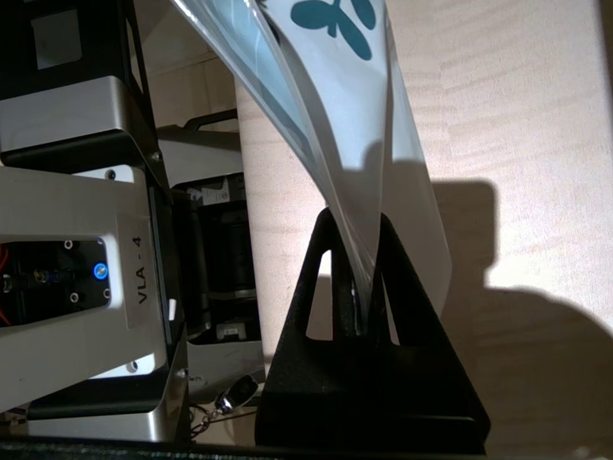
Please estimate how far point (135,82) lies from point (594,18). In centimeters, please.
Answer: 38.1 cm
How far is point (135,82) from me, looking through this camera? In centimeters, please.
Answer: 41.2 cm
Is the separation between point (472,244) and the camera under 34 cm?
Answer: Yes
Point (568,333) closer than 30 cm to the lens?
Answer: Yes
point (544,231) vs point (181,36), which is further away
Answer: Point (181,36)
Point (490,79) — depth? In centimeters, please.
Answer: 21.3 cm
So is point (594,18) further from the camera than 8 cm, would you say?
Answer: Yes
